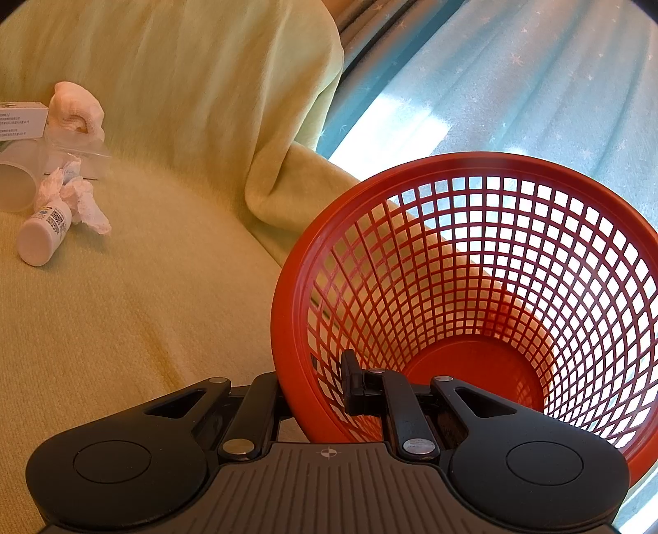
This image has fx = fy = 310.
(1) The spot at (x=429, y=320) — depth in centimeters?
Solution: It's about 19.9 centimeters away.
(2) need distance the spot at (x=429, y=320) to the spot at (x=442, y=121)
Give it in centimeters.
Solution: ~41.4 centimeters
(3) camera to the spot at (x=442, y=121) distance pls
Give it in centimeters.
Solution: The depth is 44.8 centimeters.
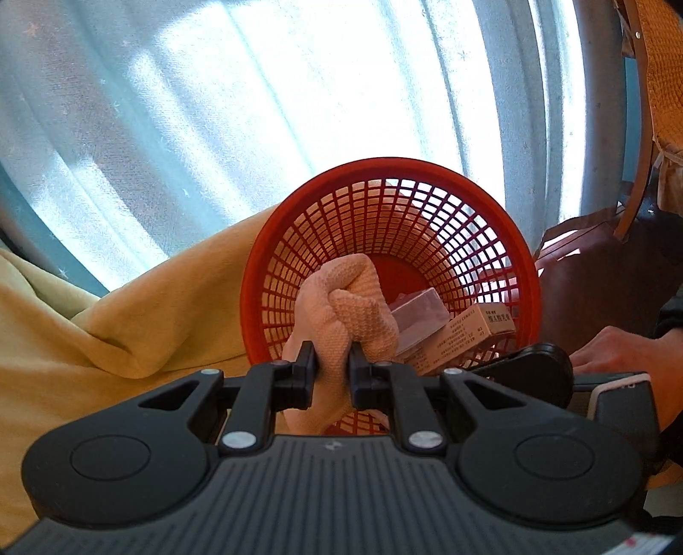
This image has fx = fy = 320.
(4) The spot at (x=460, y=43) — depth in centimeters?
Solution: It's about 37.6 centimeters away.
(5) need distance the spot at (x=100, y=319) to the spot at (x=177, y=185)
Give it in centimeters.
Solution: ~24.7 centimeters
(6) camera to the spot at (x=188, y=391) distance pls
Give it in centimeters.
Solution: The depth is 8.1 centimeters.
